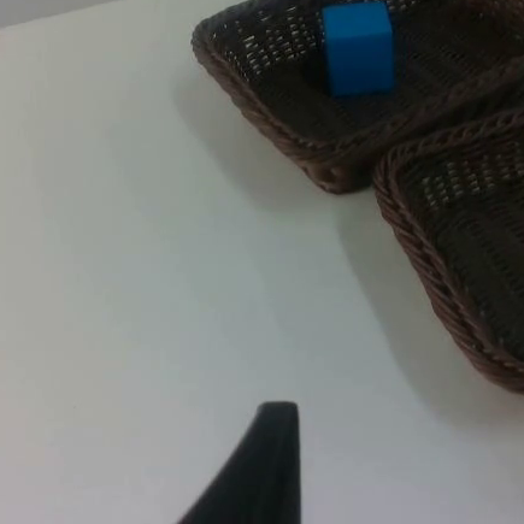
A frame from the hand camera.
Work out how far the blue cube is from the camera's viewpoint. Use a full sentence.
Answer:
The z-distance from the camera to the blue cube is 21.6in.
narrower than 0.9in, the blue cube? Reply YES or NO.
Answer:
NO
